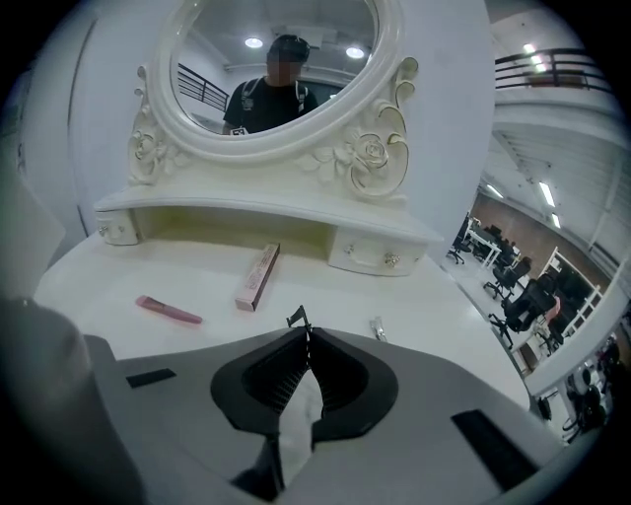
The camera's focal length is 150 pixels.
Q: Where along the depth axis is the spot at x=343, y=141, counting from the camera?
[A] 93.8 centimetres
[B] 46.4 centimetres
[C] 23.0 centimetres
A: C
Q: Distance from camera to the spot at x=385, y=141: does it exceed 50 centimetres?
[A] No
[B] Yes
A: A
Q: Check if the spot at x=360, y=161 is closer to camera than the spot at x=200, y=196.
[A] No
[B] Yes
A: A
Q: Tell me the distance between the spot at x=423, y=269 and the spot at x=343, y=141.
[A] 30.6 centimetres
[B] 18.4 centimetres
[C] 50.8 centimetres
[D] 84.4 centimetres
A: A
